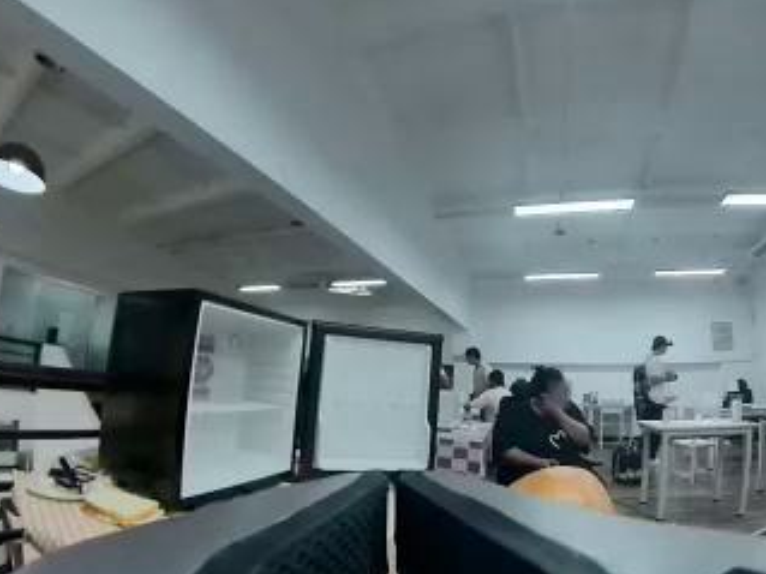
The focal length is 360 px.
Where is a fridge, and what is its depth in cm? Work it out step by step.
Location: (373, 383)
Edges: (302, 398), (436, 409)
Size in pixels = √((436 - 302)² + (409 - 398)²) = 134 px
Real size ≈ 41.2 cm
Depth = focal length × real size / size in pixels = 360 × 41.2 / 134 = 110.7 cm
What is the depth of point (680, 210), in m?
4.28
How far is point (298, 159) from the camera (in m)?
2.34
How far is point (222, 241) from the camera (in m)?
4.74
